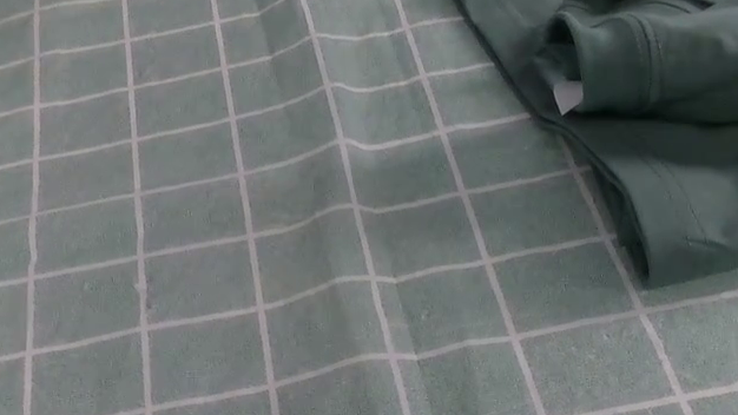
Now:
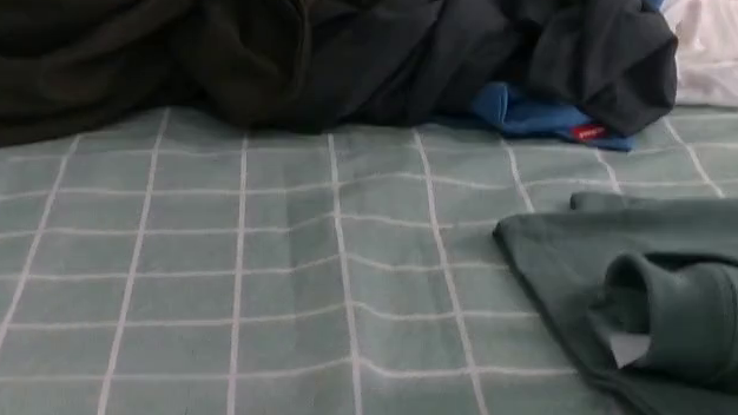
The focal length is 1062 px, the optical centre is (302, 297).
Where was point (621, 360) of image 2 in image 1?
[563, 107]
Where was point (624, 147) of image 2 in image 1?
out of view
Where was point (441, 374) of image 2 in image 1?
[415, 139]
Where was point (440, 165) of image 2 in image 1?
out of view
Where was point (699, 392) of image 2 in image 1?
[629, 125]
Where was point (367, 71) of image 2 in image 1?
out of view
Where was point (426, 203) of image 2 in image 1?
out of view
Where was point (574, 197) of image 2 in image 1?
out of view
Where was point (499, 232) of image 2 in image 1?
out of view
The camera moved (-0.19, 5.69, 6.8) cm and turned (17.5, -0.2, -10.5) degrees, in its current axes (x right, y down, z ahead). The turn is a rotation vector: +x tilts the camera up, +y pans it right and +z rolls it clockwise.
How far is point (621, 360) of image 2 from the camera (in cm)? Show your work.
Match in image 1: (563, 107)
Lens distortion: small
Without the rotation = (563, 107) rotated by (-17.5, 0.2, 10.5) degrees = (567, 484)
Shift in y = 484 - 360 = 124 px
Pixels from centre = 484 - 297 = 187 px
Depth = (focal length * move down - pixels from centre * move ahead) / shift = (1062 * 5.69 - 187 * 6.8) / 124 = (6042.78 - 1271.6) / 124 = 4771.18 / 124 = 38.5 cm
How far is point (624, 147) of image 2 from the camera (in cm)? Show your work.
Match in image 1: out of view, so can't triangulate
Estimated depth ≈ 58.7 cm
